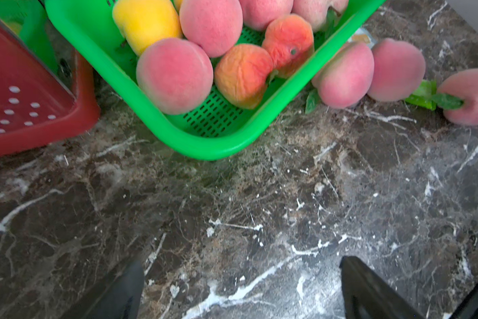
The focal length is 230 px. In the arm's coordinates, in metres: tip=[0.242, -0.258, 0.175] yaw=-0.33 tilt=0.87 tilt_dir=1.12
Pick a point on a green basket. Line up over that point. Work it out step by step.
Green basket: pixel (81, 15)
Spot straight below the gripper: (219, 247)
Gap right in the image ≈ -0.160 m
Gap up in the image ≈ 0.219 m
Image right, in the arm's axes = (cos(yaw), sin(yaw)) = (cos(-0.33), sin(-0.33)) = (0.946, -0.324)
Image up, in the arm's axes = (-sin(yaw), cos(yaw)) = (0.324, 0.946)
Move = gap right × image right + gap up × image up = -0.160 × (0.946, -0.324) + 0.219 × (0.324, 0.946) = (-0.080, 0.259) m
Target = tip + move = (0.242, -0.258) + (-0.080, 0.259) = (0.162, 0.001) m
Length of the move = √((-0.080)² + 0.259²) = 0.271 m
Lined up to begin with (within 0.02 m)? 0.271 ≥ 0.02, so no
